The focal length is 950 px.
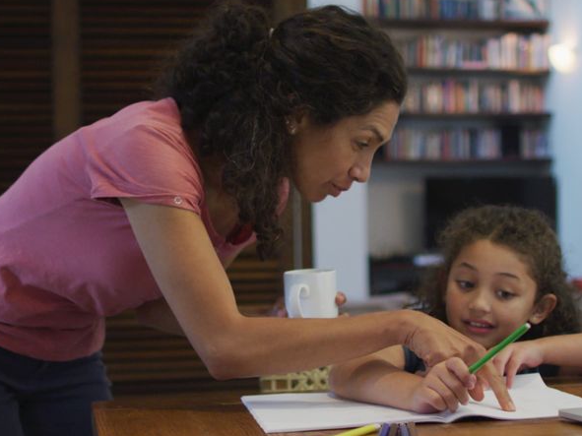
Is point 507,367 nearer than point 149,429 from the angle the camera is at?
No

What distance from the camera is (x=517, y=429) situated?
105cm

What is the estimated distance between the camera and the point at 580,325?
1940 millimetres

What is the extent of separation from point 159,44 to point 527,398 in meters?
2.54

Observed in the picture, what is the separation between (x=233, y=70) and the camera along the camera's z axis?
1.35 metres

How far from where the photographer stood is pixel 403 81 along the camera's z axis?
54.7 inches

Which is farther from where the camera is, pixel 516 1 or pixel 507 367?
pixel 516 1

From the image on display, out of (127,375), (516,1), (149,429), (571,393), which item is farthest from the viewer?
(516,1)

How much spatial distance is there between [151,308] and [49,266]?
252mm

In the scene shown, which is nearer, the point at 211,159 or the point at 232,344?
the point at 232,344

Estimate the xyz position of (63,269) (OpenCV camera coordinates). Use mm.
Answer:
(-327, 74, 1377)

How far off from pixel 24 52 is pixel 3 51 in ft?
0.24

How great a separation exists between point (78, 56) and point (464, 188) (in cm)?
430

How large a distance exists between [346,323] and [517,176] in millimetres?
6335

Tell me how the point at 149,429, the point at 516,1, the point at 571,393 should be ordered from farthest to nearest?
the point at 516,1 → the point at 571,393 → the point at 149,429

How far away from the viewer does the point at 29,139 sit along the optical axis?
11.3 feet

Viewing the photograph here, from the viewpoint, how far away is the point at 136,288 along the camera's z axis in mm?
1400

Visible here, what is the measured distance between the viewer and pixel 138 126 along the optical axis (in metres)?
1.24

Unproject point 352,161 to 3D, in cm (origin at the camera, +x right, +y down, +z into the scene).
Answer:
(9, -8, 137)

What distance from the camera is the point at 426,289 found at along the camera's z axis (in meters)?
2.01

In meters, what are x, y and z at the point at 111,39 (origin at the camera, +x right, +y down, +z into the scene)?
(-0.65, -0.64, 3.47)

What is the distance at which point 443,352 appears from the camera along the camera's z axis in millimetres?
1152

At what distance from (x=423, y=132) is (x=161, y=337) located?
4226mm
